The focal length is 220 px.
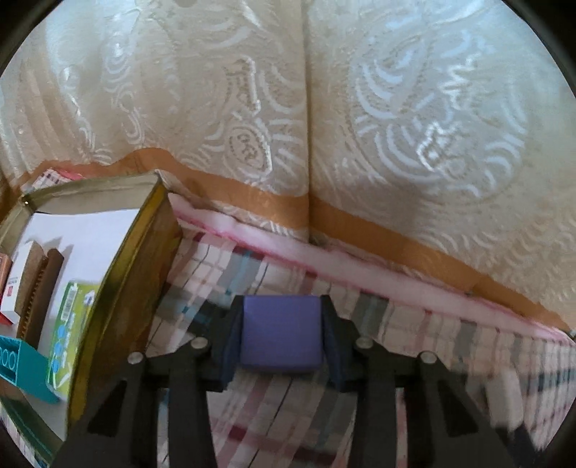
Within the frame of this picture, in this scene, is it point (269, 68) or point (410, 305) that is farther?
point (410, 305)

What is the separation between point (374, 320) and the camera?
12.1 cm

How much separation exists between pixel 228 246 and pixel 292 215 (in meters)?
0.05

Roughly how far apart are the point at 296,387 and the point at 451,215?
0.418 ft

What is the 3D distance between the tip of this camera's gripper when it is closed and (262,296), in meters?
0.03

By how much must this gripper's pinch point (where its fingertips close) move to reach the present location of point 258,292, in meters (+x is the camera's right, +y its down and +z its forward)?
(-0.014, -0.007, 0.001)

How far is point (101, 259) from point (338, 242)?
0.19 meters

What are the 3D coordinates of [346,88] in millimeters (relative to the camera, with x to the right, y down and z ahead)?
(29, -72, 78)

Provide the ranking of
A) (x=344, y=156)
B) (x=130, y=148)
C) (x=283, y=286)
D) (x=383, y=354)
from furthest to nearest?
(x=130, y=148) > (x=283, y=286) > (x=344, y=156) > (x=383, y=354)

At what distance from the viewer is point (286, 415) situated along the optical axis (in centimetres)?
8.9

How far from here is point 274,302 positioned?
0.11m

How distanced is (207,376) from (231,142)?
0.395 feet

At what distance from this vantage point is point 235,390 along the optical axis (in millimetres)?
96

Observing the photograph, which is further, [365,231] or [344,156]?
[365,231]

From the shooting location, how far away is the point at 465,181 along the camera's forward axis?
0.08m

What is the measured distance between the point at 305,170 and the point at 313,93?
46 millimetres

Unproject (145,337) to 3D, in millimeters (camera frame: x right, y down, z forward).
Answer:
(-80, 54, 104)

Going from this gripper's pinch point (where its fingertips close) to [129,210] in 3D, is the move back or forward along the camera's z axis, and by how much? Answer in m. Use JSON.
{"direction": "forward", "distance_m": 0.023}

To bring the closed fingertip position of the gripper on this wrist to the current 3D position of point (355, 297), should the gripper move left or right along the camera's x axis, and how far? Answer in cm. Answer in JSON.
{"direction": "right", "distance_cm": 4.6}

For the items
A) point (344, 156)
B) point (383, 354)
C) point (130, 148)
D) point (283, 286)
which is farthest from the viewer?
point (130, 148)

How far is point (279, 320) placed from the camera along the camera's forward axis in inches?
3.99

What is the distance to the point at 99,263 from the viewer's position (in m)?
0.13

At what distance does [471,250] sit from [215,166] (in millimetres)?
183

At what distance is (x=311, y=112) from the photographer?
96 millimetres

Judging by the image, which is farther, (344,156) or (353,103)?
(344,156)

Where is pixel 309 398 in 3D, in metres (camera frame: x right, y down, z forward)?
(0.014, 0.080, 0.095)

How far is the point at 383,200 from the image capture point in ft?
0.38
